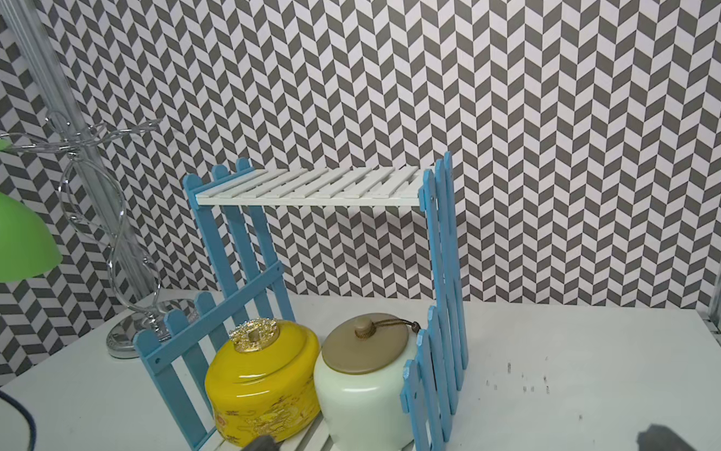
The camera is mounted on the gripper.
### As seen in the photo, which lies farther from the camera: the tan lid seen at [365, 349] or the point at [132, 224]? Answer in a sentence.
Of the tan lid seen at [365, 349] and the point at [132, 224], the camera is farther from the point at [132, 224].

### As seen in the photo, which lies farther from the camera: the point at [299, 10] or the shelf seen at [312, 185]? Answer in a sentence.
Of the point at [299, 10] and the shelf seen at [312, 185], the camera is farther from the point at [299, 10].

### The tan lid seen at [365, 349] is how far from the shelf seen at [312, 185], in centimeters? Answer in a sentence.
The distance from the shelf seen at [312, 185] to the tan lid seen at [365, 349] is 18.0 cm.

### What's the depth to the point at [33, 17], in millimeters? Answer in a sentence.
The point at [33, 17] lies at roughly 781 mm from the camera.

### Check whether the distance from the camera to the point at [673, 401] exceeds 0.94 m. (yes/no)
no

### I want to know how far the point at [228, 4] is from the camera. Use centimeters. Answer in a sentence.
From the viewpoint of this photo, the point at [228, 4] is 62.9 cm away.

